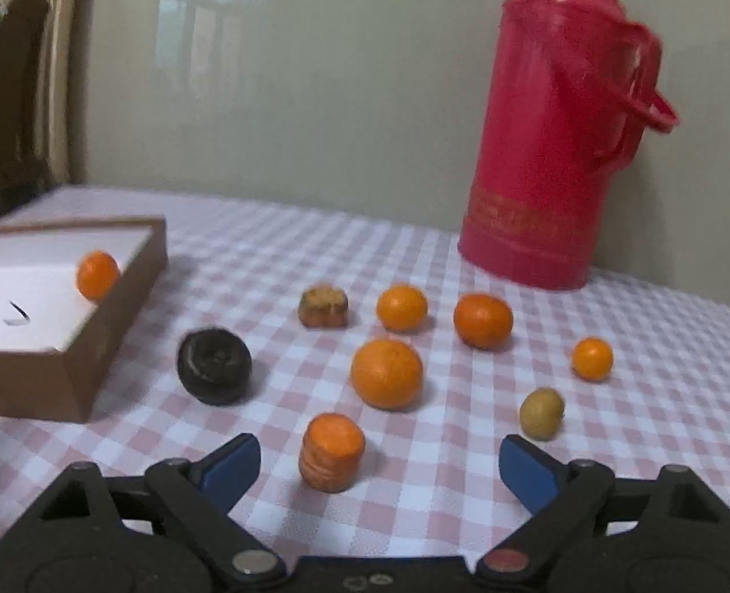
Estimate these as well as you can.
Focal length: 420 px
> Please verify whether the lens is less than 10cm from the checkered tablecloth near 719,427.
No
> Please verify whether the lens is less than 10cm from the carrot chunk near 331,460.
No
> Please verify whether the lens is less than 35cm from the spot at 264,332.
Yes
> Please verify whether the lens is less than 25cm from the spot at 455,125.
No
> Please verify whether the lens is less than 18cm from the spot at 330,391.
No
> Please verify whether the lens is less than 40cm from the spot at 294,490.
Yes
